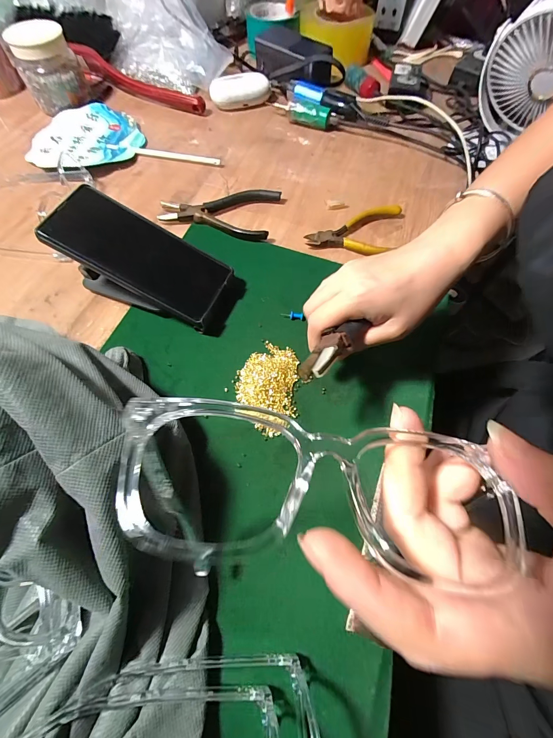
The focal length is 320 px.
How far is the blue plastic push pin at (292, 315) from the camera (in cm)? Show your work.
Edge pixels: (281, 315), (305, 318)
Real span across the view ≈ 2.5 cm
Span in the image = √((305 − 281)² + (318 − 315)²) = 24 px
Depth = focal length × real span ÷ span in the image = 320 × 2.5 ÷ 24 = 33.3 cm
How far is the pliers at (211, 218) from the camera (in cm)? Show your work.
Edge pixels: (158, 220), (267, 231)
Real span across the view ≈ 13.5 cm
Span in the image = √((267 − 158)² + (231 − 220)²) = 110 px
Depth = focal length × real span ÷ span in the image = 320 × 13.5 ÷ 110 = 39.3 cm
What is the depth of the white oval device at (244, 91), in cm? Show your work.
Edge pixels: (209, 96), (271, 86)
Real span across the view ≈ 9.7 cm
Span in the image = √((271 − 209)² + (96 − 86)²) = 63 px
Depth = focal length × real span ÷ span in the image = 320 × 9.7 ÷ 63 = 49.3 cm
